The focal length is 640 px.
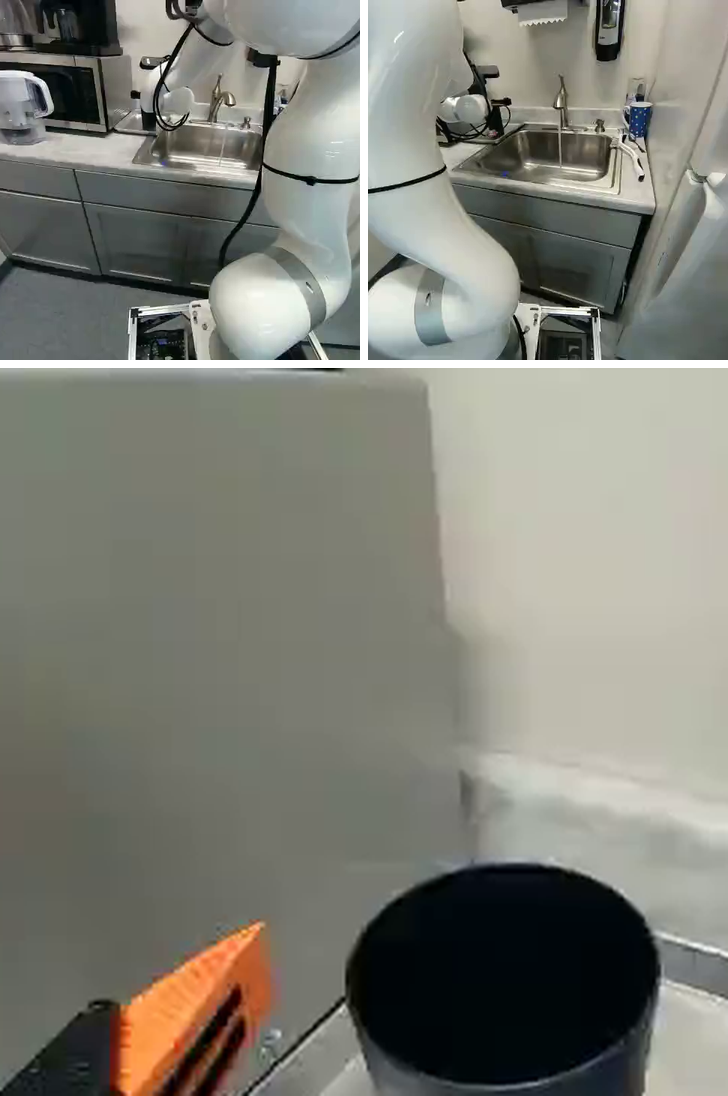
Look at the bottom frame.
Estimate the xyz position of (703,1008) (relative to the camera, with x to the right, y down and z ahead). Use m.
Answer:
(0.192, 0.160, 0.324)

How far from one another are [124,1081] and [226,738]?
15.5 cm

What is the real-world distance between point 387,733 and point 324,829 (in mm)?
59

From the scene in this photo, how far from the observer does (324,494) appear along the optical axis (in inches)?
11.32

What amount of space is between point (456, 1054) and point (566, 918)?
2.57 inches

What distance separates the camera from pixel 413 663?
344 millimetres

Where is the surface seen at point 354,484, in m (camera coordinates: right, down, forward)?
(-0.002, -0.107, 0.299)

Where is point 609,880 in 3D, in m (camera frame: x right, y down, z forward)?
(0.161, 0.099, 0.397)

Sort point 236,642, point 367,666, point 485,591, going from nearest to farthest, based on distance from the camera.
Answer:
1. point 236,642
2. point 367,666
3. point 485,591

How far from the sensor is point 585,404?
339mm

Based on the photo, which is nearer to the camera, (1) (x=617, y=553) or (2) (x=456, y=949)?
(2) (x=456, y=949)

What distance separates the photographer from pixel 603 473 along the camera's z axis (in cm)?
34.4

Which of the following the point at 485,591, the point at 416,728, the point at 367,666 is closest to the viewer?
the point at 367,666

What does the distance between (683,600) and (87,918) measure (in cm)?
31.6

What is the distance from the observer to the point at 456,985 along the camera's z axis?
8.40 inches

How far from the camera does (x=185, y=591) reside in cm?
24.9

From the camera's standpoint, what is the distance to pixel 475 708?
18.16 inches

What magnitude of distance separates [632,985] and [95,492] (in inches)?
8.66

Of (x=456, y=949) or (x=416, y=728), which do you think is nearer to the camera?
(x=456, y=949)

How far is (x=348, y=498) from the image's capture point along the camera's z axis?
0.298m

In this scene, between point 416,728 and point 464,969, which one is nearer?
point 464,969

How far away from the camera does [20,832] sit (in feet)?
0.724

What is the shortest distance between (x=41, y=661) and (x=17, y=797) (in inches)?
1.63
